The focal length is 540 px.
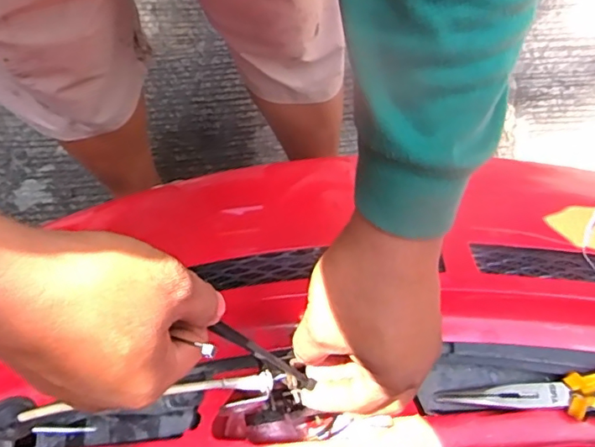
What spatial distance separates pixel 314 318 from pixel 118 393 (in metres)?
0.10

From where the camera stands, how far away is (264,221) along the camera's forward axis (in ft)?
2.62

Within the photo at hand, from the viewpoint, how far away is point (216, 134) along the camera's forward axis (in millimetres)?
1116

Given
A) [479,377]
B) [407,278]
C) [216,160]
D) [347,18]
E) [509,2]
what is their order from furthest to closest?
[216,160] → [479,377] → [407,278] → [347,18] → [509,2]

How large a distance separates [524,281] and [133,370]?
0.31m

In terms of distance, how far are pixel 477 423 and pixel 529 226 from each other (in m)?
0.31

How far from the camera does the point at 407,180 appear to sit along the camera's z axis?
0.851 feet

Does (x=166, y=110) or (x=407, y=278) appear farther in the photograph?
(x=166, y=110)

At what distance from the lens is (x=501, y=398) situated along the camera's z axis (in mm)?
409

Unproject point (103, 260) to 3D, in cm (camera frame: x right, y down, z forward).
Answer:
(-8.6, 1.7, 25.4)

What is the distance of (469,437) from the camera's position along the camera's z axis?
0.40 m

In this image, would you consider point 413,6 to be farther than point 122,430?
No

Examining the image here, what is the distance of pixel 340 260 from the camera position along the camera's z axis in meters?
0.30

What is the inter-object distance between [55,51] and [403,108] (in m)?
0.46

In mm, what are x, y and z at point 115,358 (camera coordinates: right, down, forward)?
(-83, 62, 258)

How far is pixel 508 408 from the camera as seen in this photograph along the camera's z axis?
0.41 metres

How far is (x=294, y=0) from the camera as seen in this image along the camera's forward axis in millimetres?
547

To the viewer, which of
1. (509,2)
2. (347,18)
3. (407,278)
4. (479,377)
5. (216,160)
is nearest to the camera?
(509,2)

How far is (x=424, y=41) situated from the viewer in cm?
23.7

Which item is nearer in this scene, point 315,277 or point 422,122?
point 422,122

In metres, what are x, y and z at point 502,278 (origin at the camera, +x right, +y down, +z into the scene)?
(0.170, 0.046, 0.438)

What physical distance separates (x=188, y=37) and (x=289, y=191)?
58.9 cm

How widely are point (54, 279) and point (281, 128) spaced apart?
585 millimetres
